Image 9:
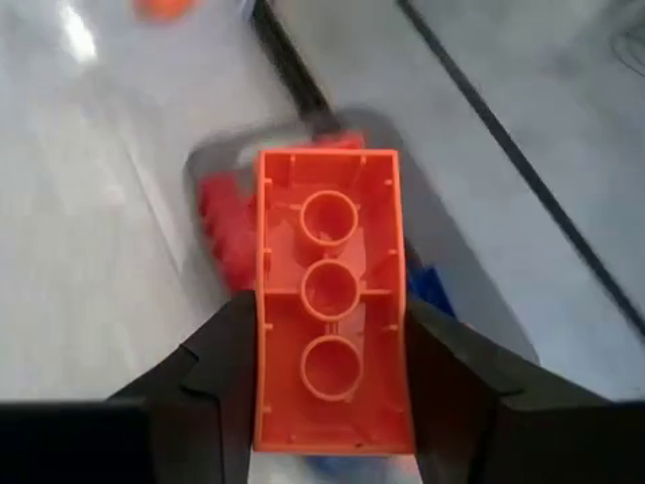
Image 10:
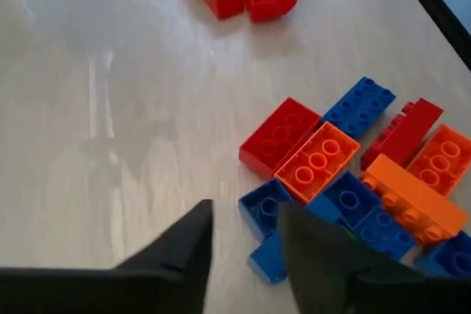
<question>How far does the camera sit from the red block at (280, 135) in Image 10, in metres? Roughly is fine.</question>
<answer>around 0.23 m</answer>
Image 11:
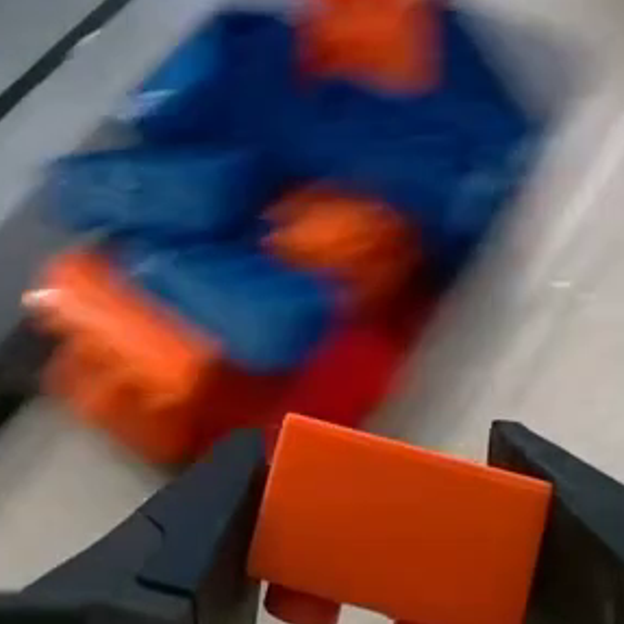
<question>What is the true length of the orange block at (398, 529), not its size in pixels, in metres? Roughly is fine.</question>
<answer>around 0.03 m</answer>
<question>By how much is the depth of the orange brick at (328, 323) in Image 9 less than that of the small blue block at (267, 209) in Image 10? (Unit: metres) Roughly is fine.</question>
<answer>0.11 m</answer>
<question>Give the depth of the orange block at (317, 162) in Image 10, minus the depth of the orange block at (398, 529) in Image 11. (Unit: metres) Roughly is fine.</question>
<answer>0.14 m</answer>
